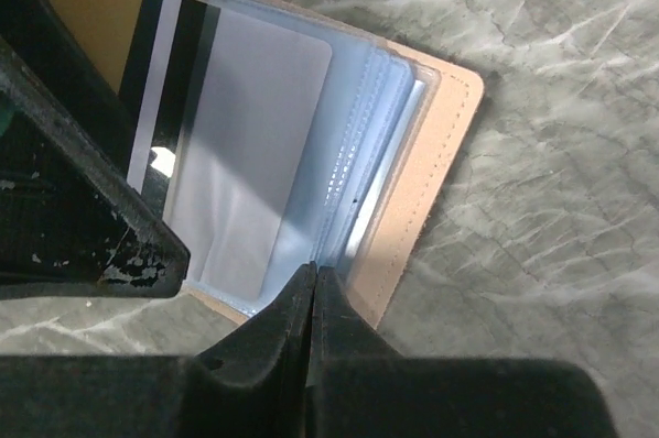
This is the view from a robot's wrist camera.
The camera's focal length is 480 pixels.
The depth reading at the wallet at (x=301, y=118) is 0.143 meters.
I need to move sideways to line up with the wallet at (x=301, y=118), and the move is 0.004 meters left.
